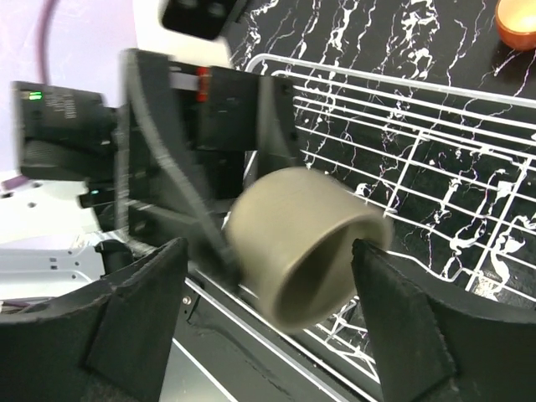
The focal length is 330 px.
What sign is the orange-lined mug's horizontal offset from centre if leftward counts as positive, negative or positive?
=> Negative
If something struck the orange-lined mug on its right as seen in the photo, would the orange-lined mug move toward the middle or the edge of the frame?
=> The middle
